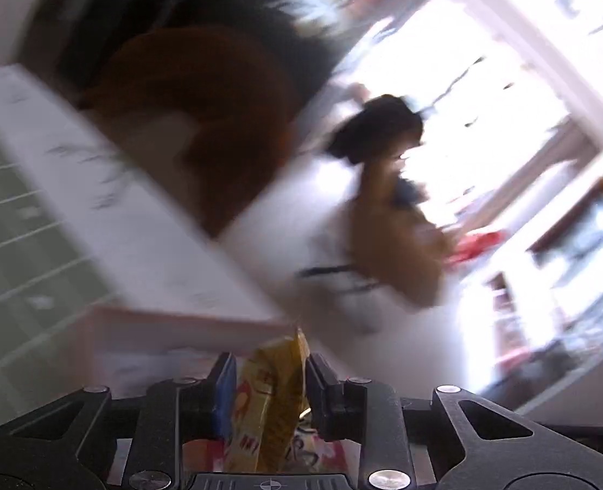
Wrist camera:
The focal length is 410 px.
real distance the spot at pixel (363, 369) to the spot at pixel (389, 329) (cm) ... 54.3
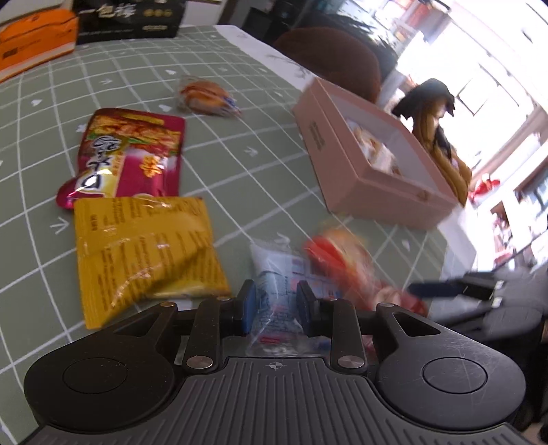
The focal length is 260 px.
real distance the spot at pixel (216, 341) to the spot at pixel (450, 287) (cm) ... 21.5
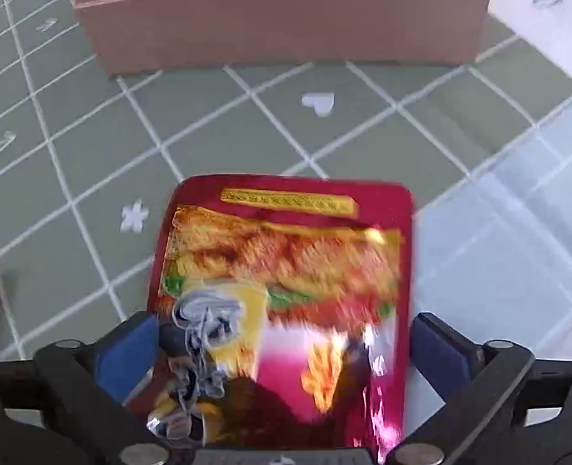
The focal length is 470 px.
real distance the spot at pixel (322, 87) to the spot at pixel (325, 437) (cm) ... 16.1
